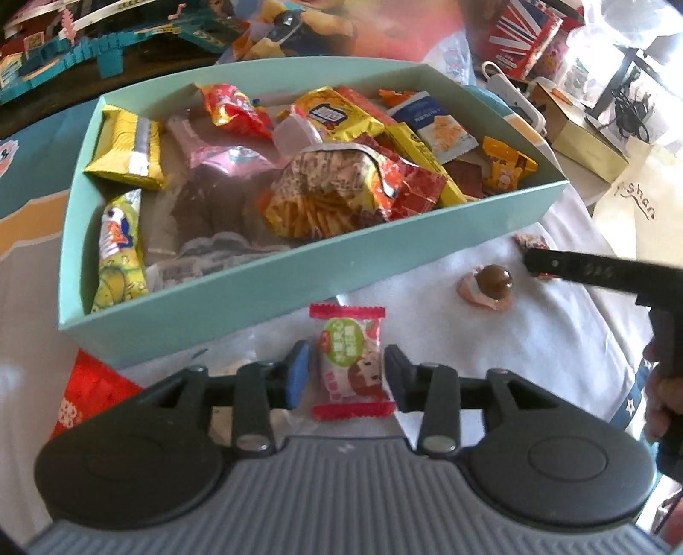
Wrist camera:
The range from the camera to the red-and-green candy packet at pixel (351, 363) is 14.7 cm.
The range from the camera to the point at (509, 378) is 8.6 cm.
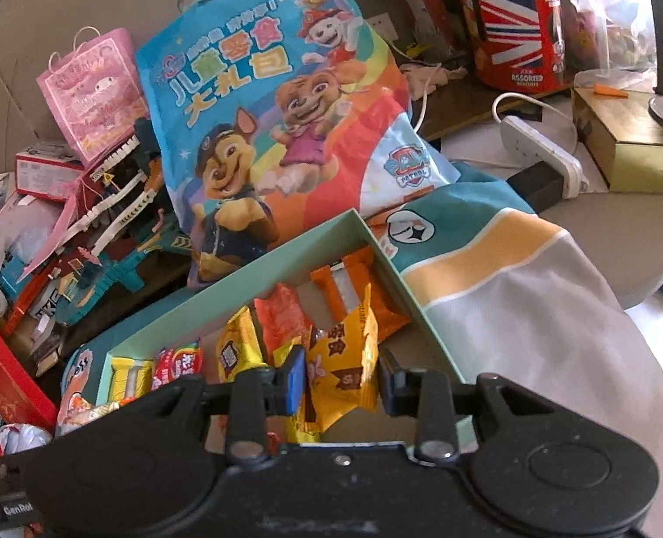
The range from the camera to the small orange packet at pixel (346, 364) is 12.6 cm.
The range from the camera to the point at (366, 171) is 34.5 cm.
